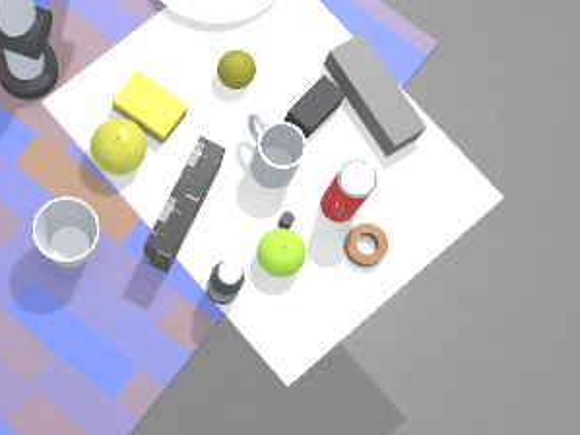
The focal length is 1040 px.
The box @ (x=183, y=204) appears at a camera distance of 1.39 metres.
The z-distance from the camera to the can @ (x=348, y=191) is 1.39 metres.
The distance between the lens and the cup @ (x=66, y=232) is 1.45 metres.
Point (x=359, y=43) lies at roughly 1.55 metres from the camera.
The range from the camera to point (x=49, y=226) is 1.42 metres.
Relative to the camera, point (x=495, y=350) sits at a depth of 2.14 metres.
